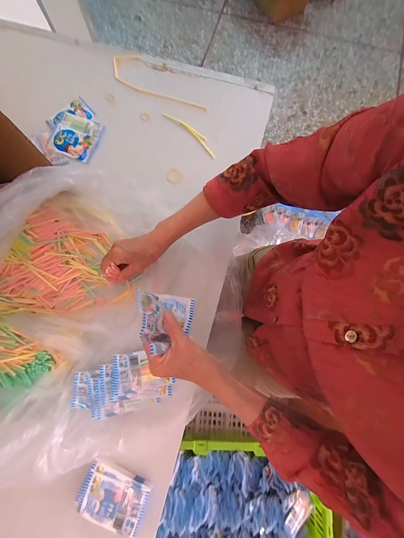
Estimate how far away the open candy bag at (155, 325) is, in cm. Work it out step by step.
Endpoints: (159, 295), (159, 355)
Actual size ≈ 8.5 cm
Apparent size = 355 - 295 = 60 px
Focal length ≈ 230 px
Distance from the camera = focal length × actual size / apparent size = 230 × 8.5 / 60 = 32.6 cm
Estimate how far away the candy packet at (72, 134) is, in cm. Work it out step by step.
Endpoints: (53, 126), (98, 145)
Actual size ≈ 11.2 cm
Apparent size = √((98 - 53)² + (145 - 126)²) = 49 px
Distance from the camera = focal length × actual size / apparent size = 230 × 11.2 / 49 = 52.6 cm
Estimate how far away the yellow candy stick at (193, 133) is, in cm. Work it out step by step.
Endpoints: (163, 112), (214, 157)
Actual size ≈ 16.0 cm
Apparent size = √((214 - 163)² + (157 - 112)²) = 68 px
Distance from the camera = focal length × actual size / apparent size = 230 × 16.0 / 68 = 54.1 cm
